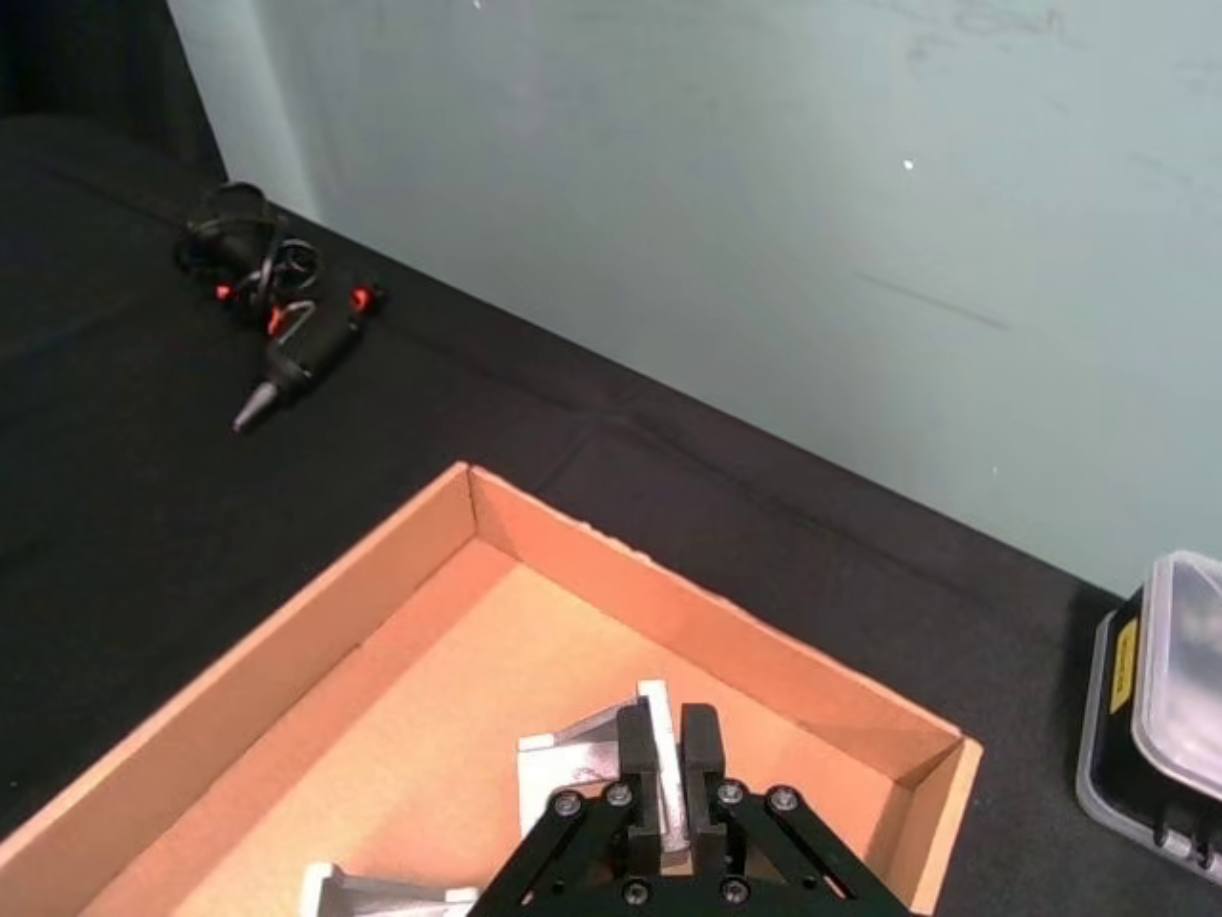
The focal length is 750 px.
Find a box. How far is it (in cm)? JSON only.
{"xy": [1152, 744], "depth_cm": 21.6}
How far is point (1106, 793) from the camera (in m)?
0.236
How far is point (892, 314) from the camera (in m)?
0.584
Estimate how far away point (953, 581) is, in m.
0.311
